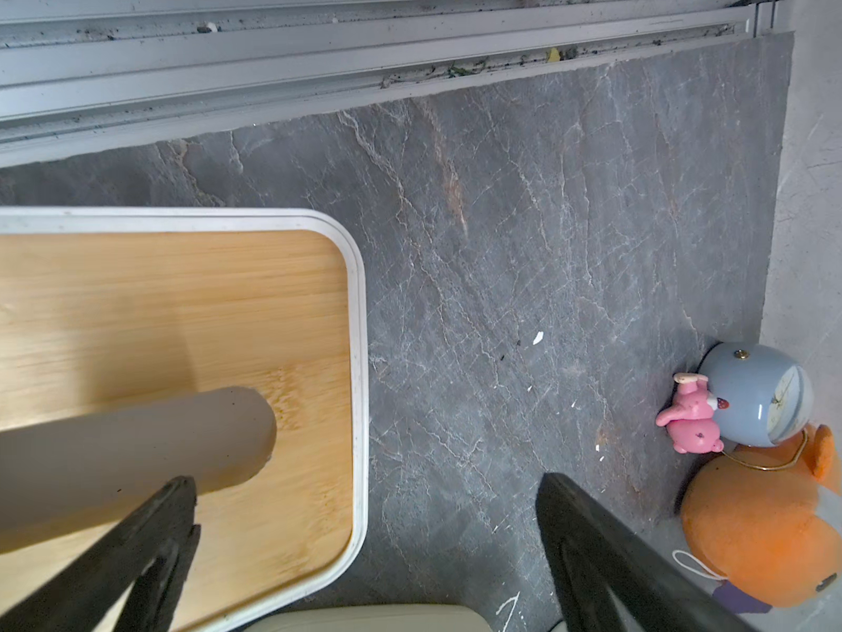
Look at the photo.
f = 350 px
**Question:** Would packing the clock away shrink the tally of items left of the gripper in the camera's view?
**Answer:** no

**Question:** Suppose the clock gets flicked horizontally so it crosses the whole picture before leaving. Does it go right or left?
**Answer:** left

